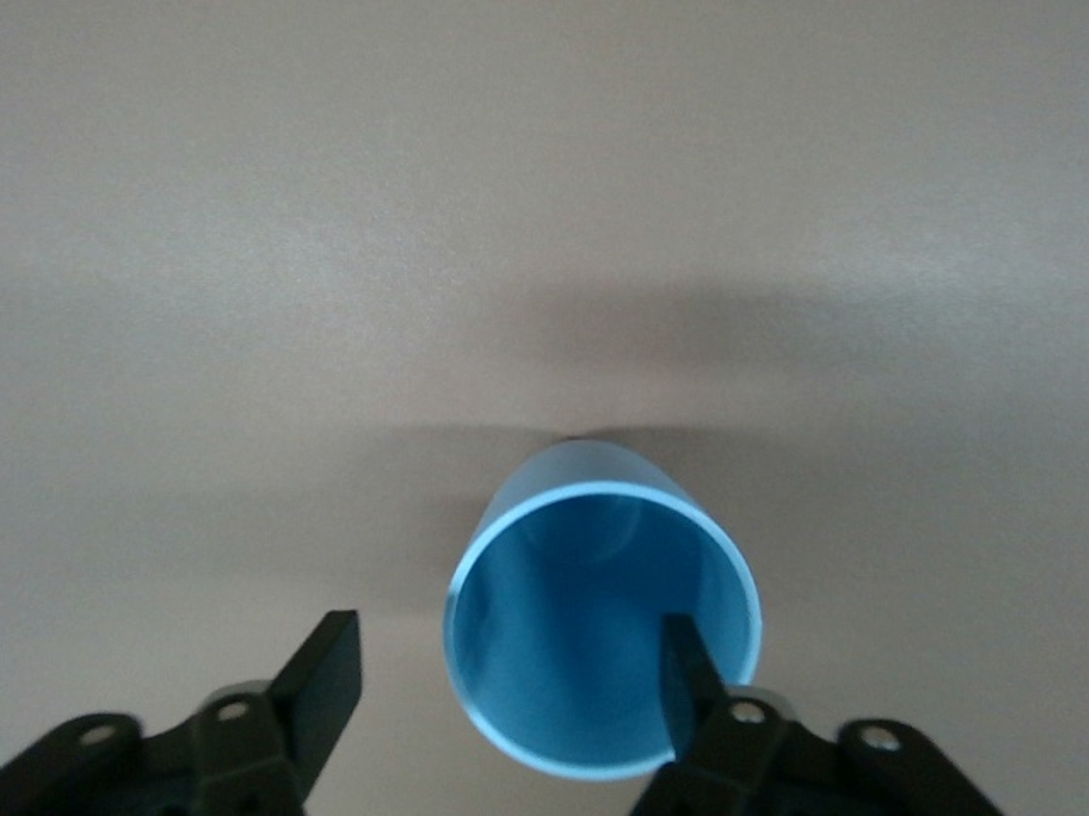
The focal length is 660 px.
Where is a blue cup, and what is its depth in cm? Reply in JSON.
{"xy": [591, 544], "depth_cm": 24.9}
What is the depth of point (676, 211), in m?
0.231
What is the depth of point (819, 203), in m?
0.231
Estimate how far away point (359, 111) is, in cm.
22.4
